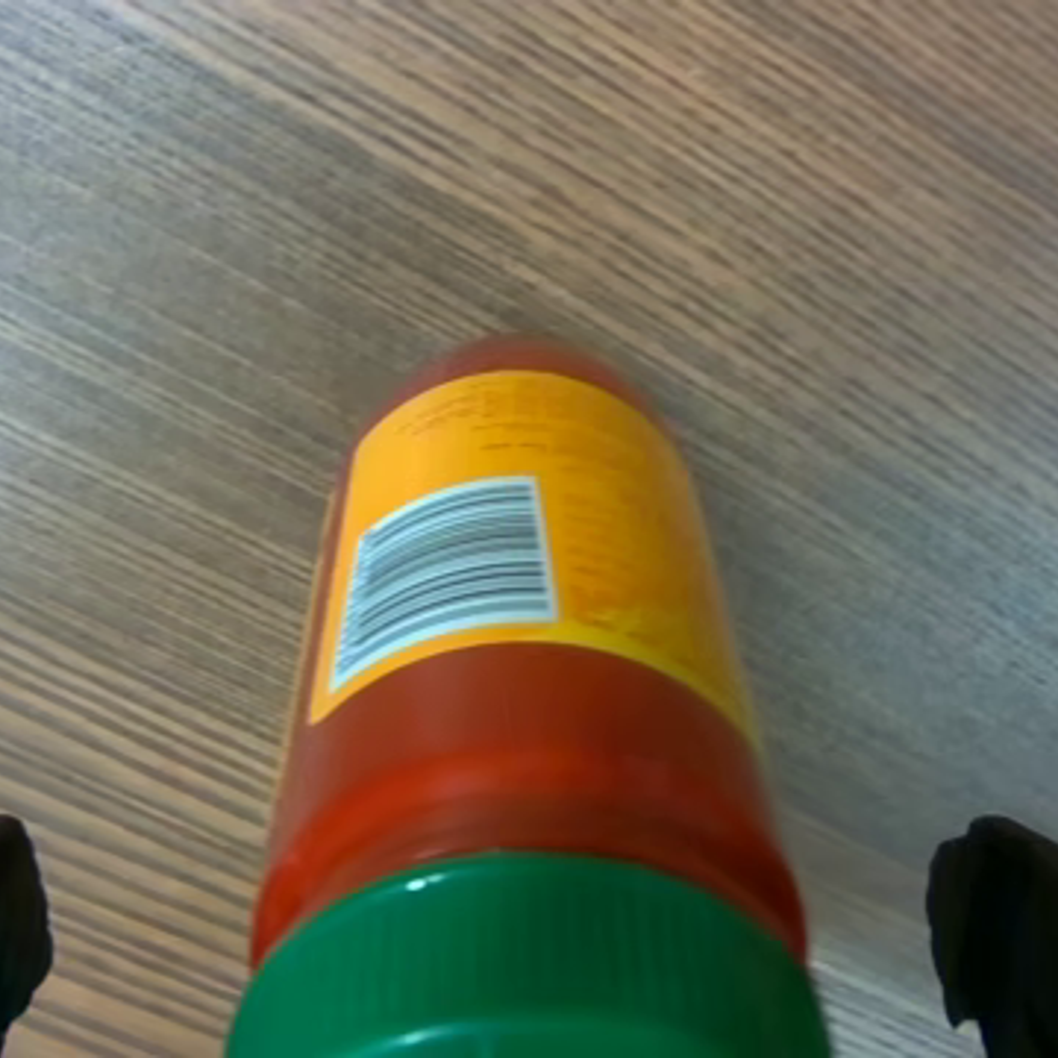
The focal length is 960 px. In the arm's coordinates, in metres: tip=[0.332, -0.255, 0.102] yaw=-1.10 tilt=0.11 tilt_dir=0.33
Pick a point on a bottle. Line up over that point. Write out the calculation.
Bottle: at (530, 900)
Going straight down, the gripper lands at: (491, 509)
Offset right in the picture ≈ 0.002 m
Offset up in the picture ≈ 0.024 m (measured parallel to the ground, though from here the point appears below the landing spot)
Picture right, in the arm's axes = (cos(yaw), sin(yaw)) = (cos(-1.10), sin(-1.10)) = (0.454, -0.891)
Picture up, in the arm's axes = (-sin(yaw), cos(yaw)) = (0.891, 0.454)
Move = offset right × picture right + offset up × picture up = 0.002 × (0.454, -0.891) + 0.024 × (0.891, 0.454) = (0.022, 0.009) m
New position = tip + move = (0.332, -0.255) + (0.022, 0.009) = (0.354, -0.246) m
Distance to move = √(0.022² + 0.009²) = 0.024 m
Lined up before the move (within 0.02 m)? 0.024 ≥ 0.02, so no
